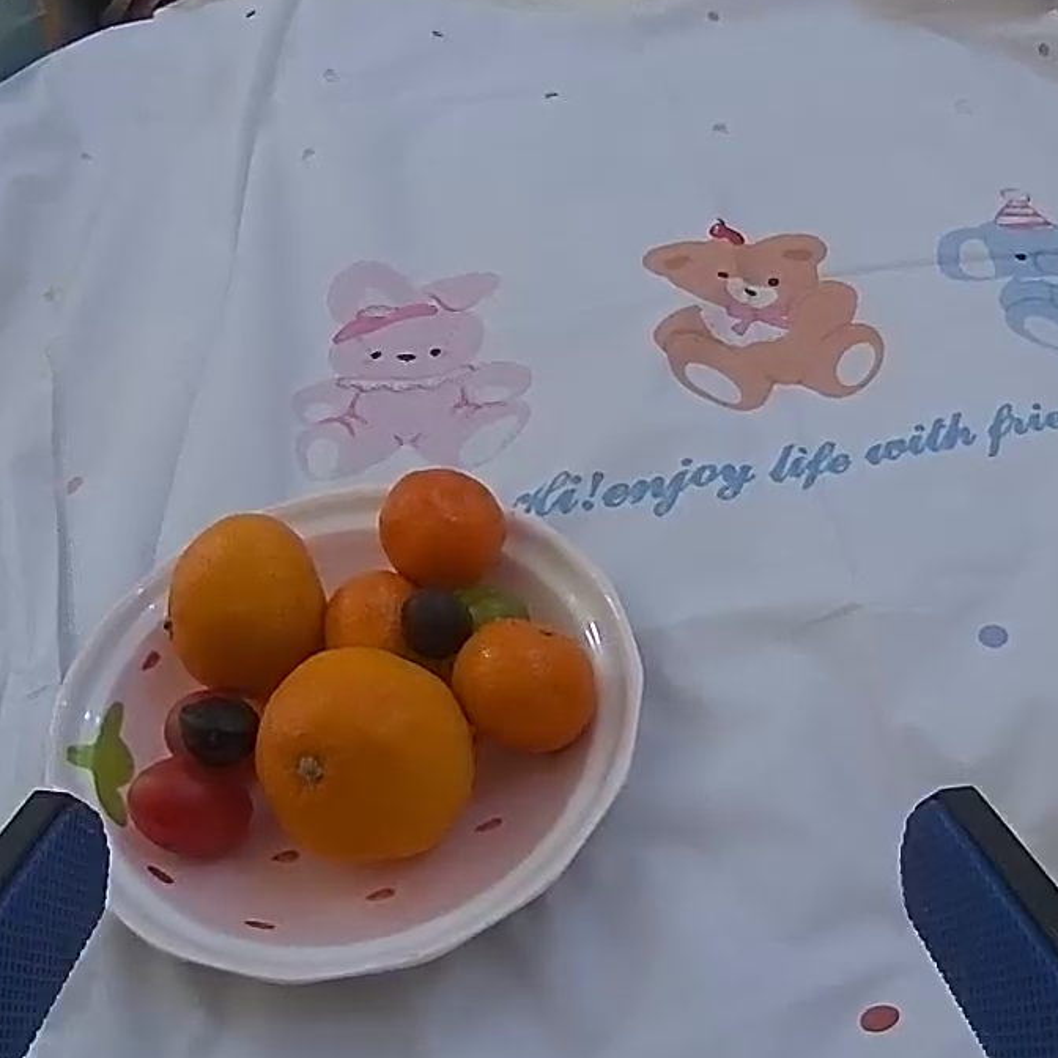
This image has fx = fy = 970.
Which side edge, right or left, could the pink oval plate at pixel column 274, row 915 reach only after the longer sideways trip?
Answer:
right
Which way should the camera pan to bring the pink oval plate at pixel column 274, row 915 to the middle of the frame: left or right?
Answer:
left
